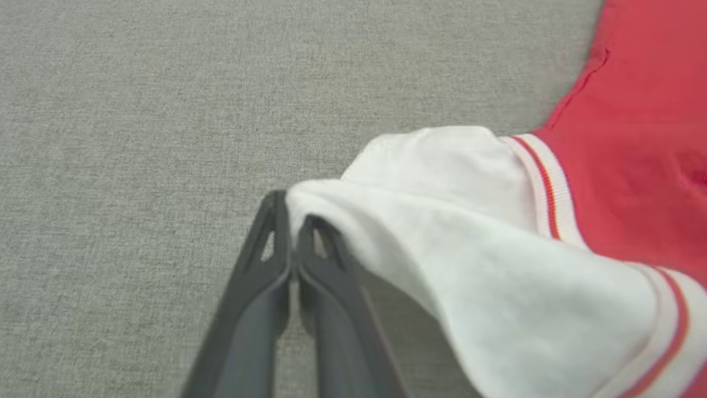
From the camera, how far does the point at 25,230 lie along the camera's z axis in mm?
159

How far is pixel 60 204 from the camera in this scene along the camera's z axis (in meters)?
0.168

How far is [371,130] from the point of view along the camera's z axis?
0.675 ft

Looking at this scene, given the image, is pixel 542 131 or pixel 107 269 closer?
pixel 107 269

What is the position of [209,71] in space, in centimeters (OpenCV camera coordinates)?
(-7.6, -6.8, 22.2)

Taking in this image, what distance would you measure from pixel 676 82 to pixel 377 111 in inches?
5.99

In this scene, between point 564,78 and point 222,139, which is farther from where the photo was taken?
point 564,78

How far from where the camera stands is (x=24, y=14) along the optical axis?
25.3 centimetres

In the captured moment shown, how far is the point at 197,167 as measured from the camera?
0.185 meters

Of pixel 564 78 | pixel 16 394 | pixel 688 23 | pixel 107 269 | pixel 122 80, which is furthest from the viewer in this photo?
pixel 688 23

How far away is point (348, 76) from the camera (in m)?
0.226

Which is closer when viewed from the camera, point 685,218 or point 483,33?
point 685,218

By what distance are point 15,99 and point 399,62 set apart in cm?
20.5

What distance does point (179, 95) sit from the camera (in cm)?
20.9

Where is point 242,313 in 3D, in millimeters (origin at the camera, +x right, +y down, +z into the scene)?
(-18, 19, 70)

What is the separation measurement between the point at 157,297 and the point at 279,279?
3.80 inches

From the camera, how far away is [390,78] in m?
0.228

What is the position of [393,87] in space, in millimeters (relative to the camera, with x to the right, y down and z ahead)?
(20, -57, 224)

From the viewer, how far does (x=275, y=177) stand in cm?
18.5

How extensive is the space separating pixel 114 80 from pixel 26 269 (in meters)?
0.110

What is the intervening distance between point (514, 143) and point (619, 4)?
0.541ft

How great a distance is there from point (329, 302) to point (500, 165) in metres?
0.118

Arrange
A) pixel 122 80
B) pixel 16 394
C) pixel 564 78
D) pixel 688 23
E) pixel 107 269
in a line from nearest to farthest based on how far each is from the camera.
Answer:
pixel 16 394
pixel 107 269
pixel 122 80
pixel 564 78
pixel 688 23
